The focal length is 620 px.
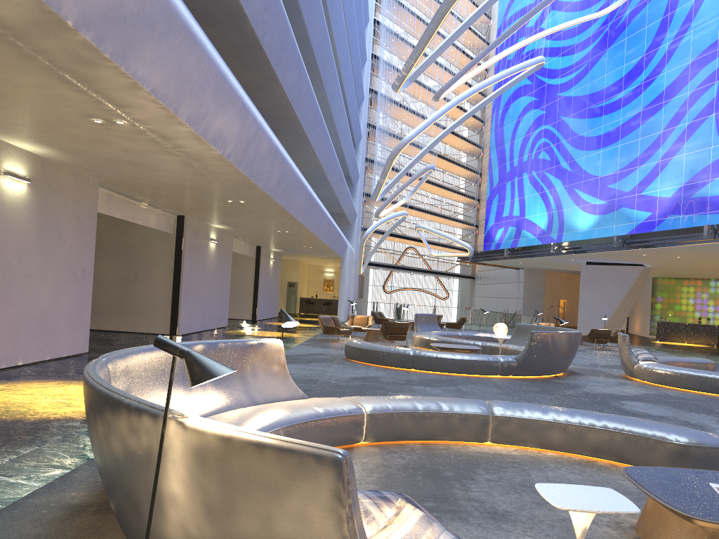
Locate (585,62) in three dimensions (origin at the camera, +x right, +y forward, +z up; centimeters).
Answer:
(1186, 3269, 1198)

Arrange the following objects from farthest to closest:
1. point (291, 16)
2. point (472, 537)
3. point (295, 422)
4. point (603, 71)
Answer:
point (603, 71) > point (291, 16) > point (295, 422) > point (472, 537)

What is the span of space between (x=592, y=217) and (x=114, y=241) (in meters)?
23.1

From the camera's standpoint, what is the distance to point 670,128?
26374mm

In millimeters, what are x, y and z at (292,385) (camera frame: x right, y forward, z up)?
(-676, 6274, -957)

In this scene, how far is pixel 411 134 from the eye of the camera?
25.3 metres

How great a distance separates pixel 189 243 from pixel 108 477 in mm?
15858

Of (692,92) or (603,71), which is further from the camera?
(603,71)

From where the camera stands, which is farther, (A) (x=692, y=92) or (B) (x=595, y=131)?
(B) (x=595, y=131)

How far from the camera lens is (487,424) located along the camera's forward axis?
6.39m

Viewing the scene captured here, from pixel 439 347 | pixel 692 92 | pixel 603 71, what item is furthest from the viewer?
pixel 603 71

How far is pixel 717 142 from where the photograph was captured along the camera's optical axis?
23.9 m

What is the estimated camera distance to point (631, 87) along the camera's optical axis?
2899cm

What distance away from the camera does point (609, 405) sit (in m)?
9.77

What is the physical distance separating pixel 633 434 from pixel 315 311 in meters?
35.5

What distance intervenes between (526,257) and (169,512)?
115 ft

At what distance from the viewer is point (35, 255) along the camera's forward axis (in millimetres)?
10271

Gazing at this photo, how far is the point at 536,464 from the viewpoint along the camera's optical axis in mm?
5855

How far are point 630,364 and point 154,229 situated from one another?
42.5 ft

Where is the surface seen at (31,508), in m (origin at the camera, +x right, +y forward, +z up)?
(-2.09, 3.96, -1.39)

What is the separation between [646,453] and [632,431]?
0.23 m

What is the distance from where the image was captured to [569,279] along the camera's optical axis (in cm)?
5003

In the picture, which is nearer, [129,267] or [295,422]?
[295,422]
